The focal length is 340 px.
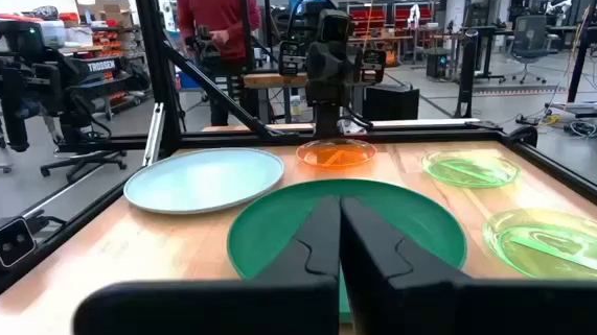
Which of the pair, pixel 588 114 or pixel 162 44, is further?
pixel 588 114

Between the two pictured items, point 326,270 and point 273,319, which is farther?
point 326,270

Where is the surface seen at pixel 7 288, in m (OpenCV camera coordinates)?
(-0.311, 0.130, 0.366)

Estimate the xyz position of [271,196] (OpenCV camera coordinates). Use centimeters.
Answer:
(-3.8, 4.1, 47.4)

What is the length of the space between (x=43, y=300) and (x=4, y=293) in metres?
0.050

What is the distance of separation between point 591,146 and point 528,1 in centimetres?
260.6

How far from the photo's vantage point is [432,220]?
0.409 metres

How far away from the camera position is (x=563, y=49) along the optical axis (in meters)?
4.597

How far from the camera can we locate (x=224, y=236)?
44.3 centimetres

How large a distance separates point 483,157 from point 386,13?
445.1 cm

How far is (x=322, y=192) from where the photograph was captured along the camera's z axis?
19.62 inches

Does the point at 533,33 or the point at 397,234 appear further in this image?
the point at 533,33

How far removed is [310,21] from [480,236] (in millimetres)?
470

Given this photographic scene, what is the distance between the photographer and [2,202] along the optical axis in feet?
7.618

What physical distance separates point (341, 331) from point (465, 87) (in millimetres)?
3540

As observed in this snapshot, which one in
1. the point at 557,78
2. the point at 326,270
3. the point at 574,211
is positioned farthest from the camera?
the point at 557,78

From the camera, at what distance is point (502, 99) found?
3.907 m

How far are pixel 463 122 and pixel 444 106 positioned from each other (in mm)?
2791

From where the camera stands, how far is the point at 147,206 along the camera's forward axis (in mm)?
520

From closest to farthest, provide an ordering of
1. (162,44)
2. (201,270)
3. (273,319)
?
(273,319)
(201,270)
(162,44)

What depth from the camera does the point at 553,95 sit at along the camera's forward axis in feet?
12.070

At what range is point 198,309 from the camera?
35 mm

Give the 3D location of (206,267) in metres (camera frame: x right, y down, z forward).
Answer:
(-0.104, 0.113, 0.384)
